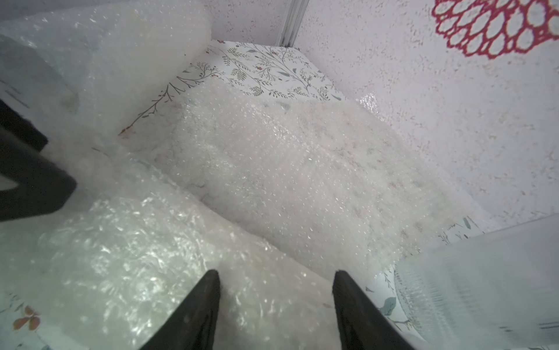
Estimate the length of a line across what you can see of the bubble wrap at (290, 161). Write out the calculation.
Real size ≈ 40.2 cm
Edge pixels: (189, 89), (416, 250)
Size in the image = √((416 − 189)² + (250 − 89)²) = 278 px
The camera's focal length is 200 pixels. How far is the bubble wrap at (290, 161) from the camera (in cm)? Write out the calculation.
Distance from the camera = focal length × real size ÷ size in the image = 200 × 40.2 ÷ 278 = 28.9 cm
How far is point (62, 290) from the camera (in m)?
0.091
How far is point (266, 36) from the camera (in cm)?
58.0
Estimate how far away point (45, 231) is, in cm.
9.6
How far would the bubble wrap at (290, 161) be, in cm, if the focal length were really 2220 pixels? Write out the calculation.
Distance from the camera = focal length × real size ÷ size in the image = 2220 × 40.2 ÷ 278 = 321.0 cm
